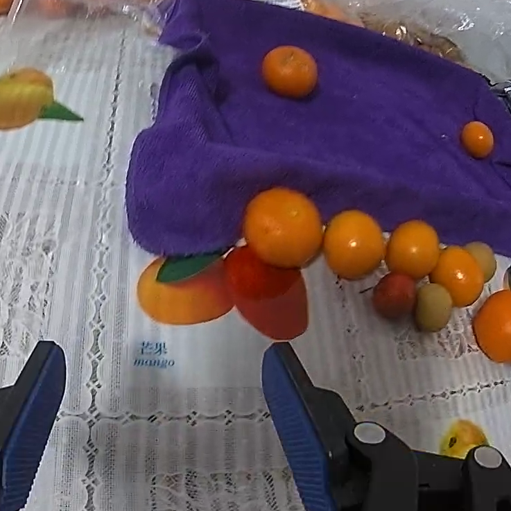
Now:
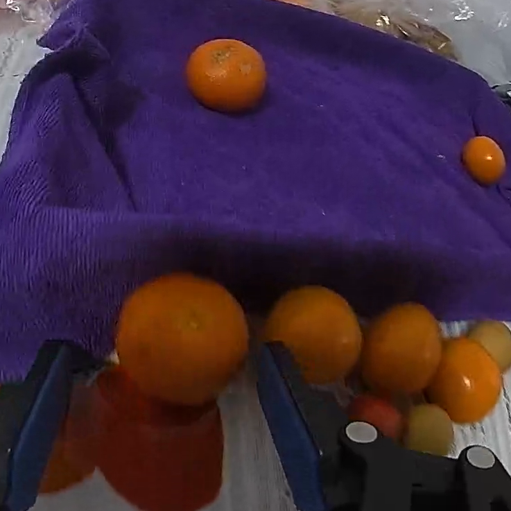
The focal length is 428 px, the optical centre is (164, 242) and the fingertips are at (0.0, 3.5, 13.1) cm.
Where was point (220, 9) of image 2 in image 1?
[280, 22]
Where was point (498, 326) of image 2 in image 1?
[483, 245]
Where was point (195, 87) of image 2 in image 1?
[269, 80]
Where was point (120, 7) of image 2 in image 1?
[208, 19]
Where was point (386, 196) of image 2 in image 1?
[404, 162]
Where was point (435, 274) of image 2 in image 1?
[437, 209]
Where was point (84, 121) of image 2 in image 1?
[208, 98]
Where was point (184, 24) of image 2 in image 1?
[256, 34]
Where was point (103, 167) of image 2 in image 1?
[222, 129]
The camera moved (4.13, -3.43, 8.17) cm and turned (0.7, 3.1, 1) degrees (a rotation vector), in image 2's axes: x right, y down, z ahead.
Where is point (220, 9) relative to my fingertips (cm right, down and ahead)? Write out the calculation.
Match in image 1: (280, 22)
Lens distortion: too large to triangulate
Depth ≈ 24.7 cm
Right of the camera ≈ 3.6 cm
Down from the camera ≈ -15.1 cm
From the fingertips = (right, down, depth) − fingertips = (3.6, -15.1, 24.7) − (0.0, 3.5, 13.1) = (3.6, -18.6, 11.6) cm
If I closed now, would that point be between the fingertips? no
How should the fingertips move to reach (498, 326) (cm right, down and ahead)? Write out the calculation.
Match in image 1: (483, 245)
Lens distortion: too large to triangulate
Depth ≈ 13.9 cm
Right of the camera ≈ 14.3 cm
Down from the camera ≈ 3.6 cm
From the fingertips = (right, down, depth) − fingertips = (14.3, 3.6, 13.9) − (0.0, 3.5, 13.1) = (14.3, 0.1, 0.8) cm
If I closed now, would that point be between the fingertips? no
